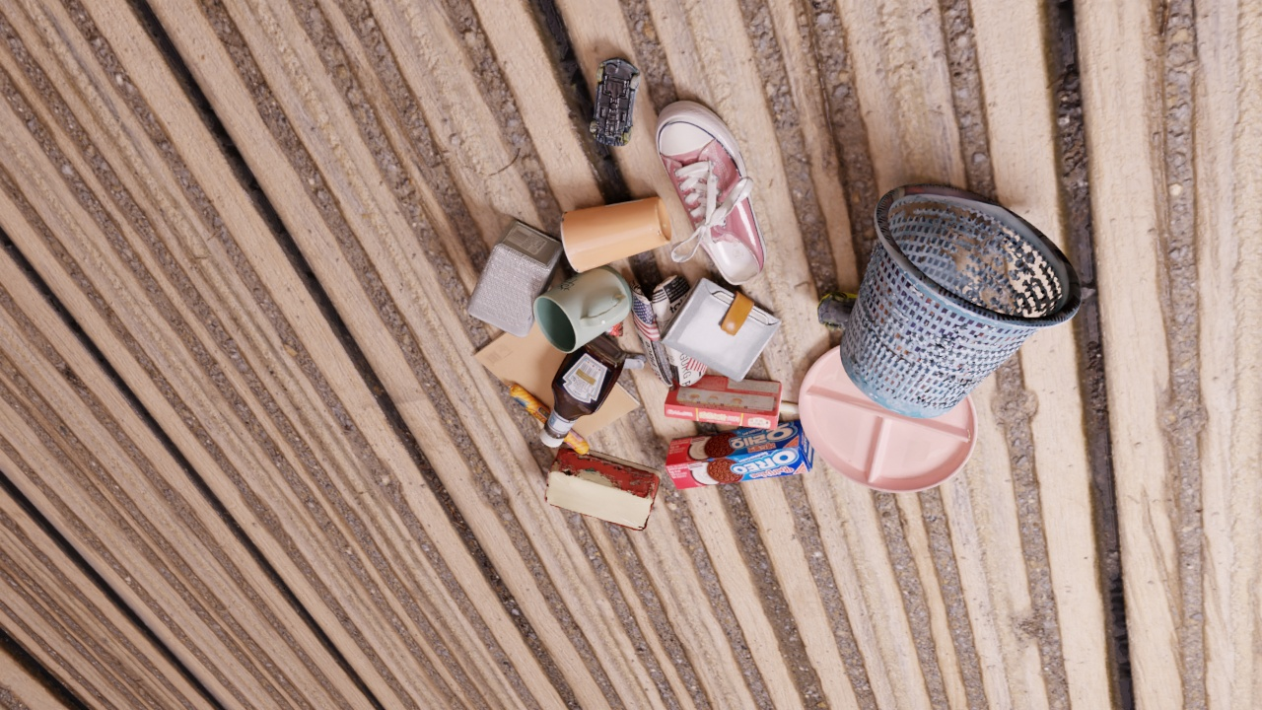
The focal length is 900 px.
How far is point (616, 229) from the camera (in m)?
1.078
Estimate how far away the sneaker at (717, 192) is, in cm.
105.4
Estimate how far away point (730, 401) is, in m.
1.223
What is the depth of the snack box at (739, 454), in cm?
130.3
